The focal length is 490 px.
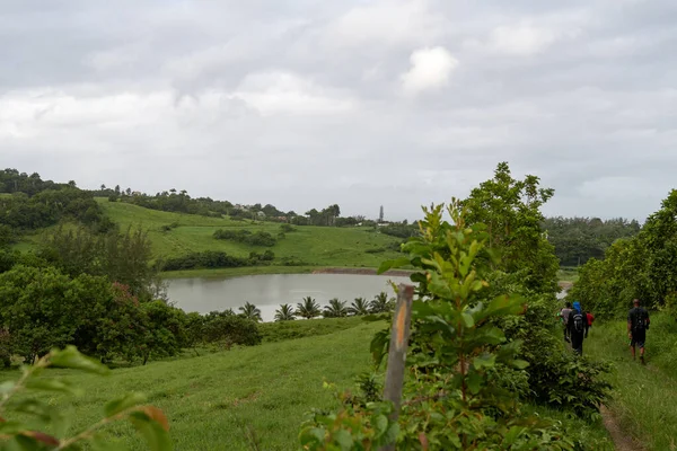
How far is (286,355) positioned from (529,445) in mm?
18857

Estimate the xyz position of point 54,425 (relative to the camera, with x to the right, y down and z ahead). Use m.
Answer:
(-0.62, 0.44, 1.07)

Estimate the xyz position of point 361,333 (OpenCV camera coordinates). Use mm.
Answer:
(1313, 6115, 27547)

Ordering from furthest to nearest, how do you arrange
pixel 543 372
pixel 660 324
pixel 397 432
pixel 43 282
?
1. pixel 43 282
2. pixel 660 324
3. pixel 543 372
4. pixel 397 432

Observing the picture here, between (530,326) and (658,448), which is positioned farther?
(530,326)

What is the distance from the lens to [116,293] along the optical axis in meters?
33.7

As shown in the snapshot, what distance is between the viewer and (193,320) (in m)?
36.3

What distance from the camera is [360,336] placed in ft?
84.1

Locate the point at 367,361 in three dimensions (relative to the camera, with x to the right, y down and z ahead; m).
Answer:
(0.96, 4.53, 16.19)

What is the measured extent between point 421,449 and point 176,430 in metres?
8.23

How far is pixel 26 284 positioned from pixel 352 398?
115ft

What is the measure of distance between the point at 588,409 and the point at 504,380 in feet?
10.1

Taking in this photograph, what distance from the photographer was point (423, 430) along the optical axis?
81.2 inches

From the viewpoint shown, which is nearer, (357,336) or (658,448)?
(658,448)

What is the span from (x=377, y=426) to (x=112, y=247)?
195 feet

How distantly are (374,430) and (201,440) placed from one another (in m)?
7.22

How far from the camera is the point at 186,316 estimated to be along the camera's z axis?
3669cm

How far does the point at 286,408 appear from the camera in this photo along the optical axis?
10242 mm

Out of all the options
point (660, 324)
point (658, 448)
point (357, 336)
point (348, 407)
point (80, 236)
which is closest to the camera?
point (348, 407)

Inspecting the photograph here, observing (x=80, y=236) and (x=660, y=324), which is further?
(x=80, y=236)

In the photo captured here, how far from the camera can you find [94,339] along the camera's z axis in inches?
1244

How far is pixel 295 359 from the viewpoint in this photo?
62.3 feet

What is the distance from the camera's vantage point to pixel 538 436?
3.02m
